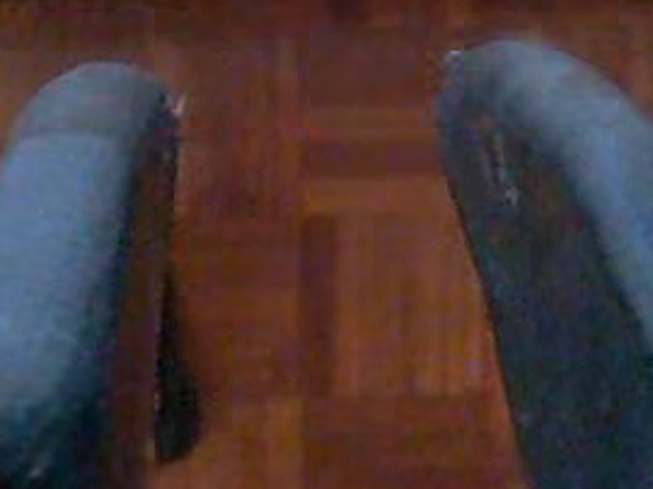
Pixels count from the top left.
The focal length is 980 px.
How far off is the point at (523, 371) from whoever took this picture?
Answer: 8.1 centimetres
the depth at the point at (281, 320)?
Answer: 70.1 centimetres
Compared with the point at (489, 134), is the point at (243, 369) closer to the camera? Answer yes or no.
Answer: no
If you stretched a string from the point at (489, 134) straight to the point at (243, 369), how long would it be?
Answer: 64.0 centimetres
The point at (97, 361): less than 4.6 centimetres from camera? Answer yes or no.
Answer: no
